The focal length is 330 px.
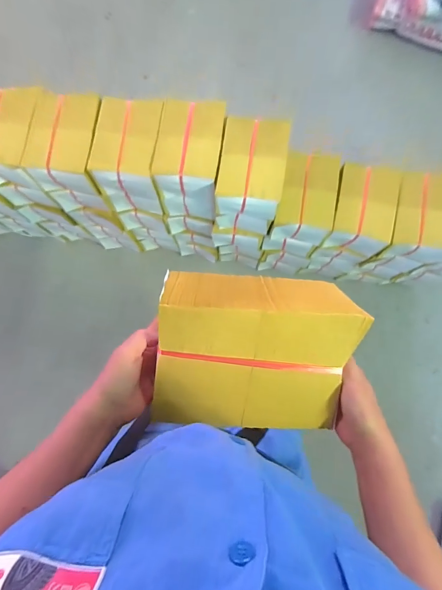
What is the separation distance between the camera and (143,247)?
1291 mm

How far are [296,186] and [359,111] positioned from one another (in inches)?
41.27

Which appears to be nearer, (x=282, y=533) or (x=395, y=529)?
(x=282, y=533)

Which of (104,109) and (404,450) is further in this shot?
(404,450)

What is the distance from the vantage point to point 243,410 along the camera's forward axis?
1.303 feet

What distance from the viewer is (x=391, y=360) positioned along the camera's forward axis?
126.2cm

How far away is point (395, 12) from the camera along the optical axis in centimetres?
136.6

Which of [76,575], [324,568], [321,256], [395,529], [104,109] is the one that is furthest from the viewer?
[321,256]

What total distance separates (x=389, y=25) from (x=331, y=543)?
1880mm

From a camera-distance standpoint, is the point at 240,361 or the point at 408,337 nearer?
the point at 240,361

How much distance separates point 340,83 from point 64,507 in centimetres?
190.8

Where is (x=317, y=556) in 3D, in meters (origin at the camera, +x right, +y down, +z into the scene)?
(0.064, 0.172, 0.215)

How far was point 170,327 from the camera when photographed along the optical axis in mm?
356

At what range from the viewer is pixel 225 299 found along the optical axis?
0.374 metres

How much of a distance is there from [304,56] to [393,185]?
1.039m

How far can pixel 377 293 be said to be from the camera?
1.265m

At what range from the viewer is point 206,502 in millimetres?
229

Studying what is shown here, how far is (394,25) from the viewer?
4.584 ft

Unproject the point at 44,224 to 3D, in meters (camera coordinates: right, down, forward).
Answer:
(-0.606, -0.241, 1.124)

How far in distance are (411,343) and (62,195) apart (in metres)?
1.302

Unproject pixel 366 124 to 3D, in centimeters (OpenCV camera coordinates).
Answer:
(73.0, -85.2, 164.0)

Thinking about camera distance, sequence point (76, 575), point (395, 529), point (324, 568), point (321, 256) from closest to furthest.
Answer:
point (76, 575) → point (324, 568) → point (395, 529) → point (321, 256)

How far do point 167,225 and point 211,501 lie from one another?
91.6 cm
